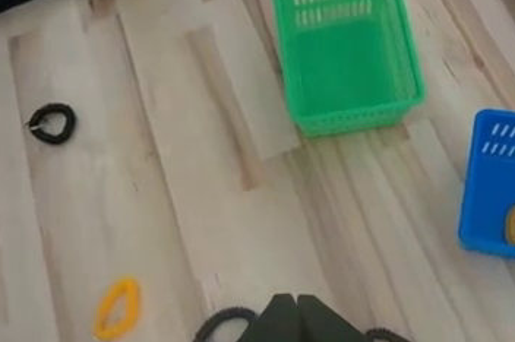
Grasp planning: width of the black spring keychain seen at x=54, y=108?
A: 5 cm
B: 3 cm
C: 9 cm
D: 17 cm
A
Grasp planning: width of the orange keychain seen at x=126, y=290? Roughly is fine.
4 cm.
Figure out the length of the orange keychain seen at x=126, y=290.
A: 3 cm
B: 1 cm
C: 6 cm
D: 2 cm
C
